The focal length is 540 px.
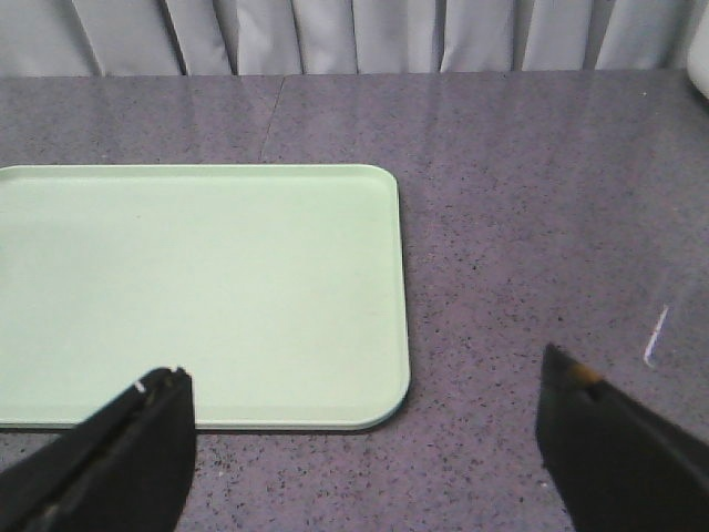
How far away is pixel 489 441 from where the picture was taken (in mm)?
298

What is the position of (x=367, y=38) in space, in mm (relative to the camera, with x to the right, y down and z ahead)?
(20, -260, 665)

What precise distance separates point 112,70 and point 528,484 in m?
0.667

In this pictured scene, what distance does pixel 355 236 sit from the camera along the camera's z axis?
431 mm

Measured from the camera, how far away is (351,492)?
0.913 feet

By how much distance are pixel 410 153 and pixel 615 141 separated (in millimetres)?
202

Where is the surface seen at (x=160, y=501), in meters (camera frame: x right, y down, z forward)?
(-0.035, 0.045, 0.100)

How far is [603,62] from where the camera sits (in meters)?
0.666

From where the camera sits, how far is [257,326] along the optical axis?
362 mm

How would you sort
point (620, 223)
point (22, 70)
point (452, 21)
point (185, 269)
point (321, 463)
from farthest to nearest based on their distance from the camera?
point (22, 70) → point (452, 21) → point (620, 223) → point (185, 269) → point (321, 463)

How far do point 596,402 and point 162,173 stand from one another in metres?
0.464

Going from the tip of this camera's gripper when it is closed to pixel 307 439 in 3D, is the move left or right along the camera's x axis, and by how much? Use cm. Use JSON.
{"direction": "left", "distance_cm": 2.7}

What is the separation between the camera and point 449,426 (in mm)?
305

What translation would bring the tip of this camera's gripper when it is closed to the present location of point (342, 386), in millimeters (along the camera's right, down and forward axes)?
(-8, 47, 208)

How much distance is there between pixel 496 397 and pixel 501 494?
0.058 meters

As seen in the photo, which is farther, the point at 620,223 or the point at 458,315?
the point at 620,223

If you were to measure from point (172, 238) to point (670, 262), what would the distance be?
1.229ft

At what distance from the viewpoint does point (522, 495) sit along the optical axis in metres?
0.275

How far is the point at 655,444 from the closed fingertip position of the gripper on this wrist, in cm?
5.6

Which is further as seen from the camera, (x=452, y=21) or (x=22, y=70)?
(x=22, y=70)

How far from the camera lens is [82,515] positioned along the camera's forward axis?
7.4 cm

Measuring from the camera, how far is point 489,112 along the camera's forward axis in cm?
59.4

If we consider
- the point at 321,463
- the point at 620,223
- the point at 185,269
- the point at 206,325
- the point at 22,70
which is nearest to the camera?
the point at 321,463

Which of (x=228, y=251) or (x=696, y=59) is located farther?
(x=696, y=59)

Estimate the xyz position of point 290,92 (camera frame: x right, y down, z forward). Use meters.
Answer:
(-0.071, -0.190, 0.646)

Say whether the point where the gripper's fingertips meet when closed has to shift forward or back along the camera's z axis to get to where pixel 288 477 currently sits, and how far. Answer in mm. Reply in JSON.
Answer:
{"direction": "forward", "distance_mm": 168}

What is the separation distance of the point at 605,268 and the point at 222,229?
292 mm
